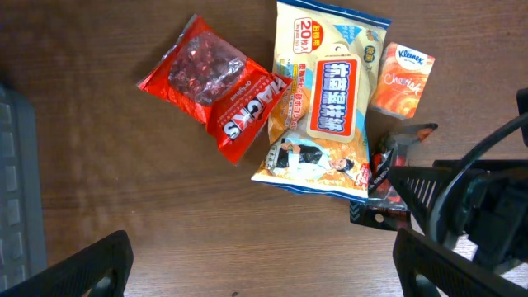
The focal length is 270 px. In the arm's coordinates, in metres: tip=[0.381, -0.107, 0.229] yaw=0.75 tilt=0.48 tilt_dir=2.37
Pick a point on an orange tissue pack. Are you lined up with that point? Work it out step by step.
Orange tissue pack: at (403, 77)
Going straight down, the gripper lands at: (267, 184)
Offset right in the image ~ 0.151 m
Offset up in the image ~ 0.121 m
Image right, in the arm's axes = (cos(yaw), sin(yaw)) = (cos(0.75), sin(0.75)) = (0.732, 0.682)
Image up, in the arm's axes = (-sin(yaw), cos(yaw)) = (-0.682, 0.732)
Move = offset right * image right + offset up * image up = 0.151 * (0.732, 0.682) + 0.121 * (-0.682, 0.732) = (0.028, 0.192) m
Target = tip + move = (0.381, -0.107) + (0.028, 0.192) = (0.409, 0.085) m
Length of the move = sqrt(0.028**2 + 0.192**2) = 0.194 m
Lined up (within 0.02 m)? 0.194 >= 0.02, so no
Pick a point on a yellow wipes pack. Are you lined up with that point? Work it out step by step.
Yellow wipes pack: at (325, 104)
Going straight down, the gripper lands at: (267, 184)
Offset right in the image ~ 0.062 m
Offset up in the image ~ 0.089 m
Image right, in the arm's axes = (cos(yaw), sin(yaw)) = (cos(0.75), sin(0.75)) = (0.732, 0.682)
Image up, in the arm's axes = (-sin(yaw), cos(yaw)) = (-0.682, 0.732)
Move = offset right * image right + offset up * image up = 0.062 * (0.732, 0.682) + 0.089 * (-0.682, 0.732) = (-0.015, 0.107) m
Target = tip + move = (0.381, -0.107) + (-0.015, 0.107) = (0.366, 0.000) m
Length of the move = sqrt((-0.015)**2 + 0.107**2) = 0.108 m
Lined up (within 0.02 m)? 0.108 >= 0.02, so no
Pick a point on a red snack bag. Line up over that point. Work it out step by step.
Red snack bag: at (216, 93)
Going straight down, the gripper lands at: (267, 184)
Offset right in the image ~ -0.060 m
Offset up in the image ~ 0.102 m
Image right, in the arm's axes = (cos(yaw), sin(yaw)) = (cos(0.75), sin(0.75)) = (0.732, 0.682)
Image up, in the arm's axes = (-sin(yaw), cos(yaw)) = (-0.682, 0.732)
Move = offset right * image right + offset up * image up = -0.060 * (0.732, 0.682) + 0.102 * (-0.682, 0.732) = (-0.113, 0.034) m
Target = tip + move = (0.381, -0.107) + (-0.113, 0.034) = (0.268, -0.073) m
Length of the move = sqrt((-0.113)**2 + 0.034**2) = 0.118 m
Lined up before the move (within 0.02 m)? 0.118 >= 0.02, so no
